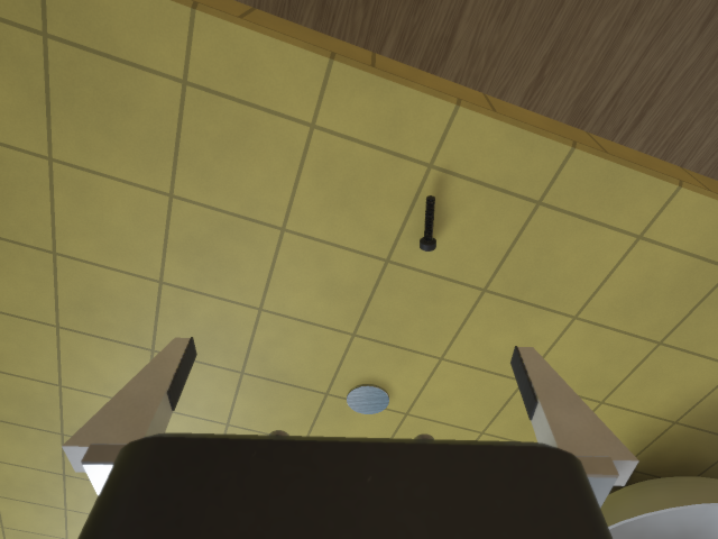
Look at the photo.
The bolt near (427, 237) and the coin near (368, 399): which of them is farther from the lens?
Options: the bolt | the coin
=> the coin
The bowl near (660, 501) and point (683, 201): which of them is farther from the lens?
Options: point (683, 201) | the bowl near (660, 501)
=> the bowl near (660, 501)
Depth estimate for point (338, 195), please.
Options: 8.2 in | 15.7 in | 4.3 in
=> 8.2 in
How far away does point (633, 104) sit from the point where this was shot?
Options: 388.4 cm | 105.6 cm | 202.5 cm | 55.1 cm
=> 105.6 cm
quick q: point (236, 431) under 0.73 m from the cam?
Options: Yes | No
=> Yes
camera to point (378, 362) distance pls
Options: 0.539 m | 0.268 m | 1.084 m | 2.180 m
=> 0.268 m
